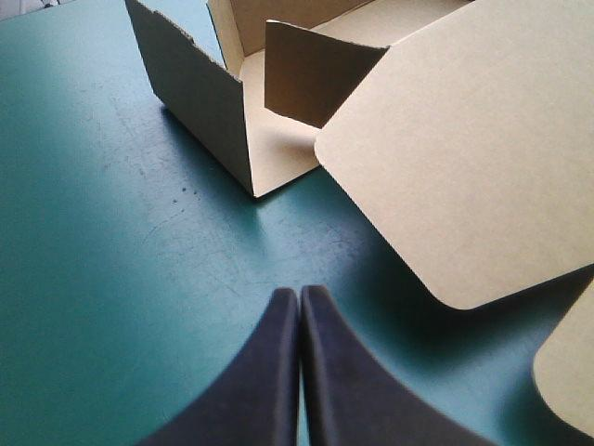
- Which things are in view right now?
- I can see an open cardboard box with flaps, a teal surface and part of my dark gripper.
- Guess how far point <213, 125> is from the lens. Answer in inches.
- 14.3 inches
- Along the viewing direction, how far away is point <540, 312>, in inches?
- 10.9 inches
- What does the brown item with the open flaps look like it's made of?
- It looks like it's made of cardboard.
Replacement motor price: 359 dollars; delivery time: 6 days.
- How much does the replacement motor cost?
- The replacement motor costs 359 dollars.
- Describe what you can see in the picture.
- An open brown cardboard box with its flaps spread out sits on a dark teal surface, with a dark gripper part poking in from the bottom edge.
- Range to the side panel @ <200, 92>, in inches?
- 14.1 inches
